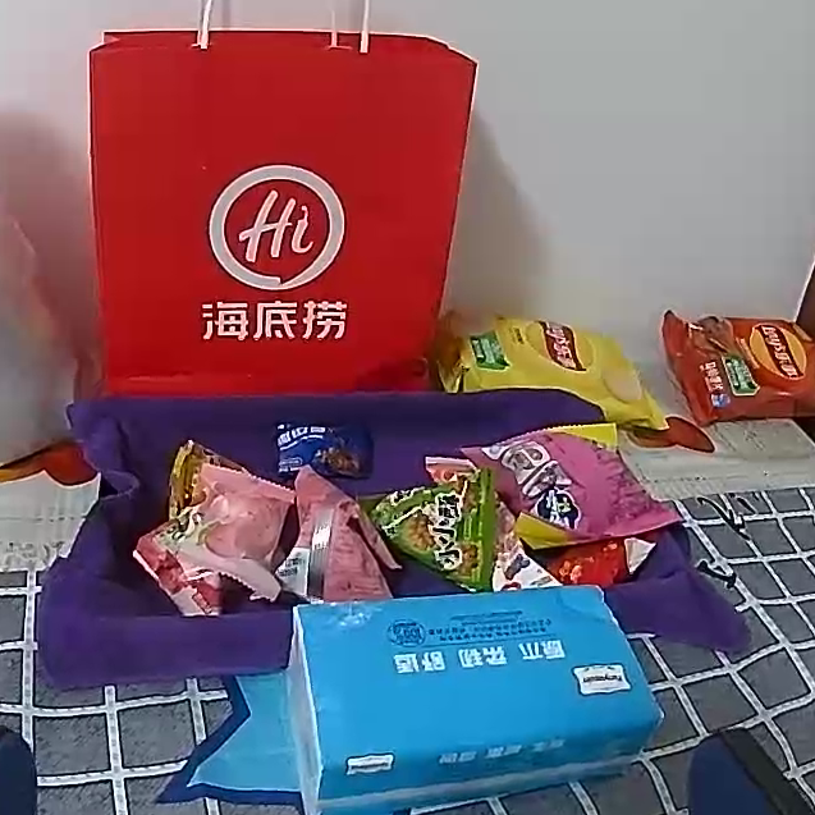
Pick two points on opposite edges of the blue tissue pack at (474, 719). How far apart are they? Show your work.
Physical size ≈ 9.4 cm
Endpoints: (460, 593), (483, 795)
Apparent size = √((483 - 460)² + (795 - 593)²) = 203 px
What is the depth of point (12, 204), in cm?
50.1
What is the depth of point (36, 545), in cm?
44.9
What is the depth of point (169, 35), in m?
0.45
